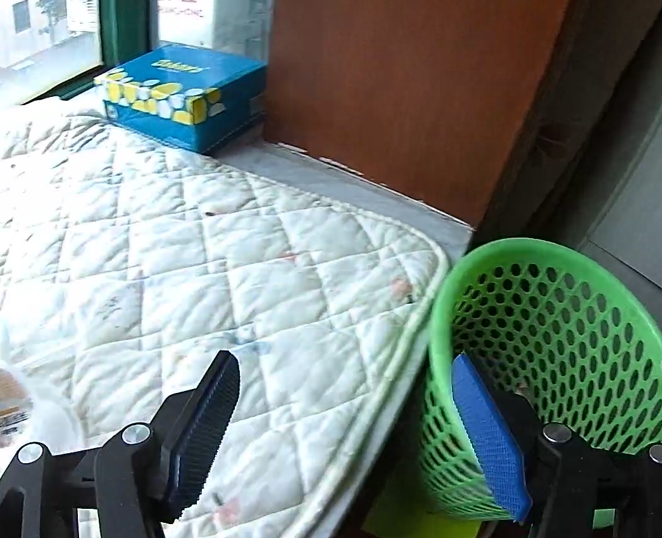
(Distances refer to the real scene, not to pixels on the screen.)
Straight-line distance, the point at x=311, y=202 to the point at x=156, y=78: 27.7 centimetres.
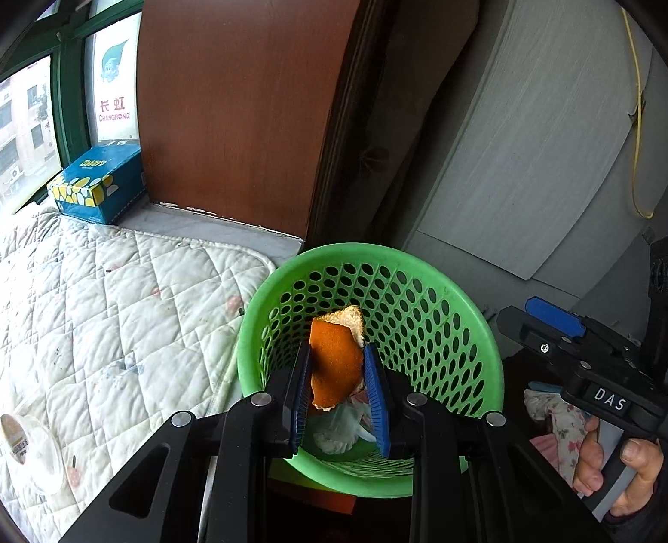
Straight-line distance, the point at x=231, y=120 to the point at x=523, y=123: 49.4 centimetres.
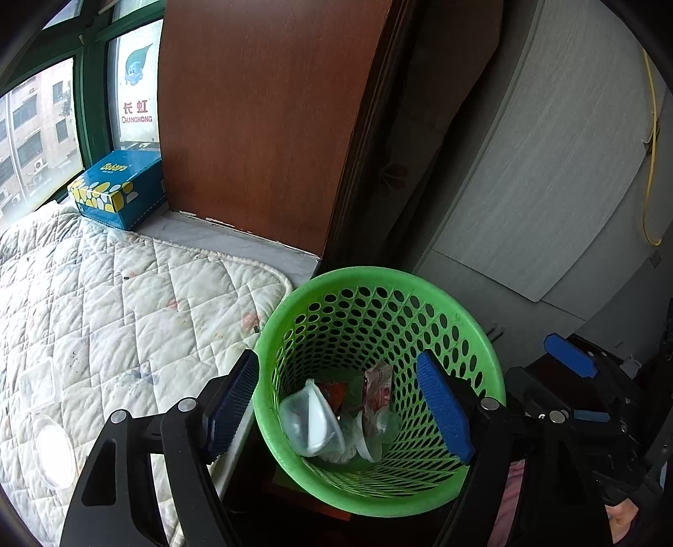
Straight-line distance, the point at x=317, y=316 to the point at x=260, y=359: 11.2 centimetres.
